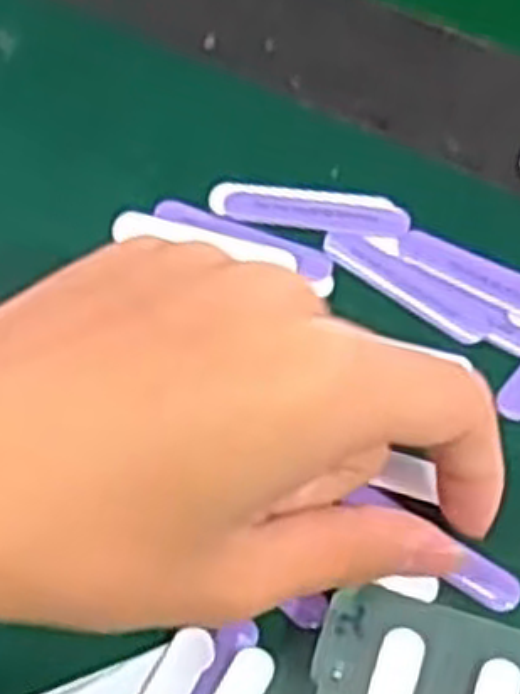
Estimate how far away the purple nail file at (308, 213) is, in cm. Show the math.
Endpoints: (209, 201), (410, 219)
Physical size ≈ 5.6 cm
Size in pixels = √((410 - 209)² + (219 - 201)²) = 202 px
Focal length ≈ 1200 px
Distance from the camera = focal length · physical size / size in pixels = 1200 · 5.6 / 202 = 33.3 cm
